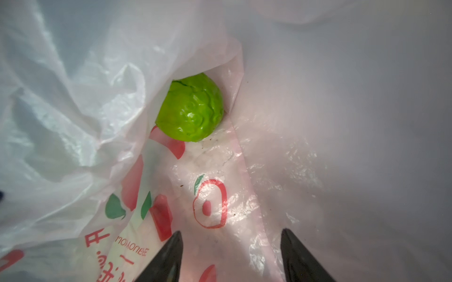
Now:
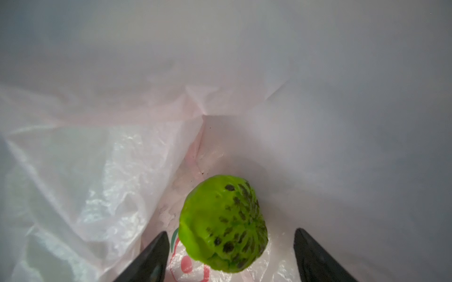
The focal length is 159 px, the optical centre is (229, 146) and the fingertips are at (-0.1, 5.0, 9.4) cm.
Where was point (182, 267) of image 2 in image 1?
[204, 211]
